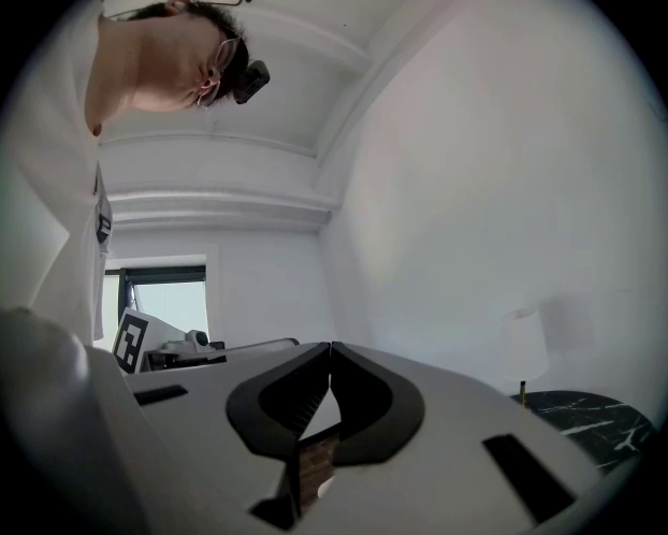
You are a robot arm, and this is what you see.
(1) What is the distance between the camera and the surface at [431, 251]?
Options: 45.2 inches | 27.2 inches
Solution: 27.2 inches
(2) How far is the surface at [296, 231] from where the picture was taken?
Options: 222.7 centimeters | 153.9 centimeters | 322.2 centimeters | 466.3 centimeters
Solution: 153.9 centimeters
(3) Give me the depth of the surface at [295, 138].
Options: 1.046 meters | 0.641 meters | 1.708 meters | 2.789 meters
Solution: 1.708 meters
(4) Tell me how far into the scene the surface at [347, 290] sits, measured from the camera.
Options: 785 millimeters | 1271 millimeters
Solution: 1271 millimeters
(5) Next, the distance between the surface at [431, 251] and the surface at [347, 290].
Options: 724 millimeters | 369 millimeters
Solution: 724 millimeters
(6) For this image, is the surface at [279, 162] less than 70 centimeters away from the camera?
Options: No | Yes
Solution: No
